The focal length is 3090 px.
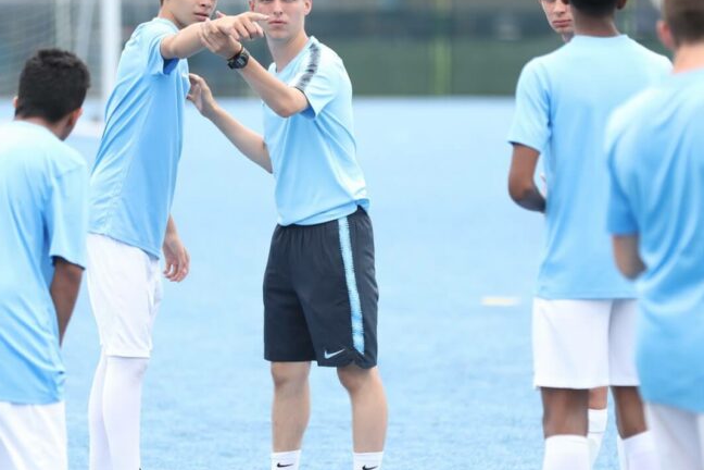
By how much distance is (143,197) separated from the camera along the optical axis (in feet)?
38.8

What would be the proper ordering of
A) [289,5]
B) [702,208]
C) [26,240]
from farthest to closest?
[289,5]
[26,240]
[702,208]

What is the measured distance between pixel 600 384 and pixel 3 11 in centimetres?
5590

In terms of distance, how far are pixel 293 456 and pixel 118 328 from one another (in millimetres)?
956

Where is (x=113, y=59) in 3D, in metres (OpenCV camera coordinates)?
(-4.00, -2.94, 51.82)

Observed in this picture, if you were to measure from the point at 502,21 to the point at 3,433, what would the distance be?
6115cm

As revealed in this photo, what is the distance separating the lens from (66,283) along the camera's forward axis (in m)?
8.91

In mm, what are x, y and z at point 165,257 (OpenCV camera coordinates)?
(-787, 94, 13049)

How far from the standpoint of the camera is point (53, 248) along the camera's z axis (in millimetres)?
8736

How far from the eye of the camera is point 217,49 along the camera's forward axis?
419 inches

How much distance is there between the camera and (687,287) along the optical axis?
7330mm

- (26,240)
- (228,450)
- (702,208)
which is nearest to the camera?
(702,208)

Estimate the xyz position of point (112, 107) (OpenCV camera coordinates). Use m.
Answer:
(-0.93, -0.50, 12.02)

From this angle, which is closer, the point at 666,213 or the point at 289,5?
the point at 666,213

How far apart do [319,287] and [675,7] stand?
457 cm

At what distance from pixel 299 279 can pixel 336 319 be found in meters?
0.24

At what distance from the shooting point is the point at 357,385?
1201 centimetres

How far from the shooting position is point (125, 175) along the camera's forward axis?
11838 mm

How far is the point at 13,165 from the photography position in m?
8.71

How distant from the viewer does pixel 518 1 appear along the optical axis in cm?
6922

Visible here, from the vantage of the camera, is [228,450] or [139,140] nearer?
[139,140]

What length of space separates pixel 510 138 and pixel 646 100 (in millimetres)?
1623

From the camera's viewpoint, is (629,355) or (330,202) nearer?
(629,355)
